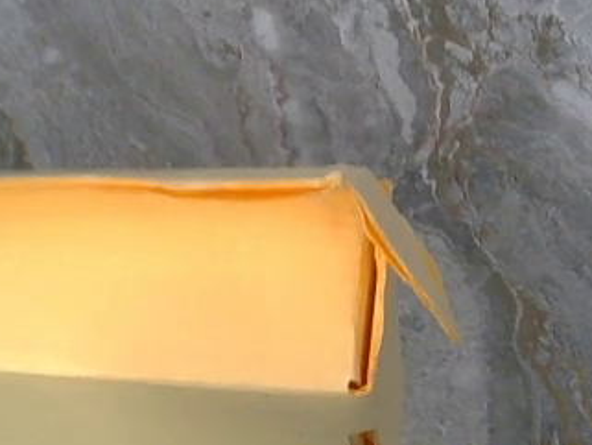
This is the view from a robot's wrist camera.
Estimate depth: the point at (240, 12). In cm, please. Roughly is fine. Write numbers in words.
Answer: Thirty-eight centimetres.
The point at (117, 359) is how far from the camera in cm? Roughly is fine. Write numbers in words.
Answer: Twelve centimetres.
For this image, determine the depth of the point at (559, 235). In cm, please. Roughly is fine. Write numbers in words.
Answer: Twenty-nine centimetres.
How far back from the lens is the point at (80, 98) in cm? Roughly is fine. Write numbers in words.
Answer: Thirty-six centimetres.
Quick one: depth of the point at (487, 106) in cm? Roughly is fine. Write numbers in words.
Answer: Thirty-three centimetres.
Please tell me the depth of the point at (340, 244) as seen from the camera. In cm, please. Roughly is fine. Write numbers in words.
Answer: Twelve centimetres.
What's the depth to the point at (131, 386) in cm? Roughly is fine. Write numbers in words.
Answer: Twelve centimetres.
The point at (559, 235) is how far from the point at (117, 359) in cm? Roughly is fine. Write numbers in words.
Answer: Twenty-two centimetres.
